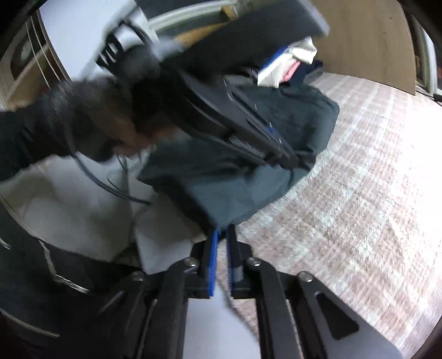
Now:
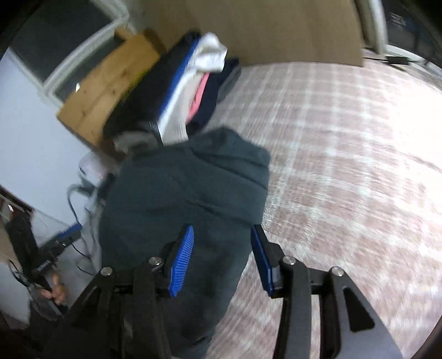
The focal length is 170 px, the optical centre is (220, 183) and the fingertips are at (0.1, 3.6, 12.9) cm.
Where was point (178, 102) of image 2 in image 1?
[276, 68]
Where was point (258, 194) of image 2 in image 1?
[327, 126]
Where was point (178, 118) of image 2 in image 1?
[274, 77]
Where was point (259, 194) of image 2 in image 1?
[328, 126]
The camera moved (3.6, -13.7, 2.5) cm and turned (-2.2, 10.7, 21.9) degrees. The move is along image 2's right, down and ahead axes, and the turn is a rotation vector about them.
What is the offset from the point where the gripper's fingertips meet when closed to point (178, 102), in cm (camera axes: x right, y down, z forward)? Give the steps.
In image 1: (276, 68)
Lens distortion: too large to triangulate
Depth by eye ≈ 26.5 cm
Right of the camera ≈ -7.4 cm
Down from the camera ≈ -14.1 cm
Offset = (right, down, depth) − fingertips = (-7.4, -14.1, 26.5) − (0.1, 3.6, 12.9) = (-7.5, -17.7, 13.6) cm
Is that point where the fingertips would close? no
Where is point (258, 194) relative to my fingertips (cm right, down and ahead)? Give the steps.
In image 1: (327, 126)
Lens distortion: too large to triangulate
Depth by eye ≈ 17.1 cm
Right of the camera = (x − centre x) × depth / focal length = (258 − 220) × 17.1 / 170 = 3.8 cm
Down from the camera = (y − centre y) × depth / focal length = (194 − 183) × 17.1 / 170 = 1.1 cm
Offset = (right, down, depth) − fingertips = (3.8, 1.1, 17.1) − (0.1, 3.6, 12.9) = (3.7, -2.5, 4.2) cm
Is that point where the fingertips would close? no
